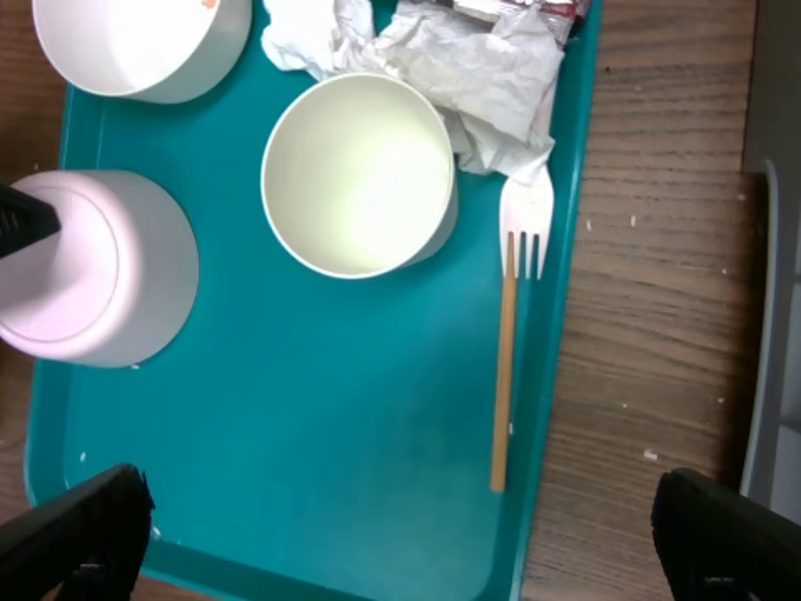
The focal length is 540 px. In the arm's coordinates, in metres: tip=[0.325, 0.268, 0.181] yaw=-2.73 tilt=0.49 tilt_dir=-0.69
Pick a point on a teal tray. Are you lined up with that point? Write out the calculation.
Teal tray: at (299, 424)
Going straight down, the gripper lands at: (486, 368)
Error right in the image ≈ -0.102 m
Error up in the image ≈ -0.036 m
Image right, in the arm's axes = (cos(yaw), sin(yaw)) = (cos(-2.73), sin(-2.73)) = (-0.916, -0.400)
Image up, in the arm's axes = (-sin(yaw), cos(yaw)) = (0.400, -0.916)
Move = error right × image right + error up × image up = -0.102 × (-0.916, -0.400) + (-0.036) × (0.400, -0.916) = (0.079, 0.074) m
Target = tip + move = (0.325, 0.268) + (0.079, 0.074) = (0.404, 0.342) m
Distance to move = √(0.079² + 0.074²) = 0.108 m
Lined up (within 0.02 m)? 0.108 ≥ 0.02, so no
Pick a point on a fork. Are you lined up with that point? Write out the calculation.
Fork: at (526, 211)
Going straight down, the gripper lands at: (486, 368)
Error right in the image ≈ 0.019 m
Error up in the image ≈ 0.077 m
Image right, in the arm's axes = (cos(yaw), sin(yaw)) = (cos(-2.73), sin(-2.73)) = (-0.916, -0.400)
Image up, in the arm's axes = (-sin(yaw), cos(yaw)) = (0.400, -0.916)
Move = error right × image right + error up × image up = 0.019 × (-0.916, -0.400) + 0.077 × (0.400, -0.916) = (0.013, -0.078) m
Target = tip + move = (0.325, 0.268) + (0.013, -0.078) = (0.338, 0.190) m
Distance to move = √(0.013² + (-0.078)²) = 0.079 m
Lined up (within 0.02 m)? 0.079 ≥ 0.02, so no
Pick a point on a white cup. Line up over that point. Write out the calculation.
White cup: at (151, 50)
Going straight down, the gripper lands at: (486, 368)
Error right in the image ≈ -0.199 m
Error up in the image ≈ 0.181 m
Image right, in the arm's axes = (cos(yaw), sin(yaw)) = (cos(-2.73), sin(-2.73)) = (-0.916, -0.400)
Image up, in the arm's axes = (-sin(yaw), cos(yaw)) = (0.400, -0.916)
Move = error right × image right + error up × image up = -0.199 × (-0.916, -0.400) + 0.181 × (0.400, -0.916) = (0.255, -0.086) m
Target = tip + move = (0.325, 0.268) + (0.255, -0.086) = (0.580, 0.182) m
Distance to move = √(0.255² + (-0.086)²) = 0.269 m
Lined up already (within 0.02 m)? 0.269 ≥ 0.02, so no
